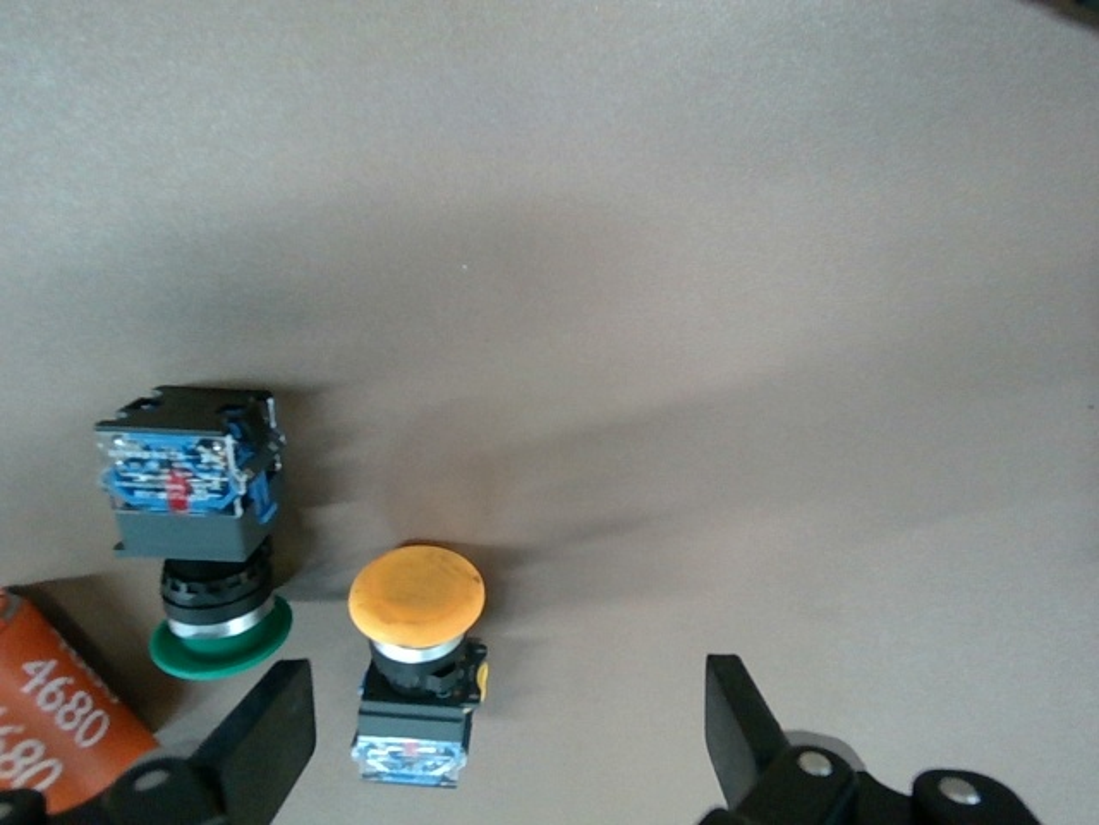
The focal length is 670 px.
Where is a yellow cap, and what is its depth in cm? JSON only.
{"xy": [418, 597], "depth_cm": 18.9}
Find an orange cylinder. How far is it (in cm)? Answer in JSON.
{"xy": [71, 738], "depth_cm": 20.8}
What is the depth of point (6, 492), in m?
0.202
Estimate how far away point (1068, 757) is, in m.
0.254
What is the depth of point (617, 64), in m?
0.151
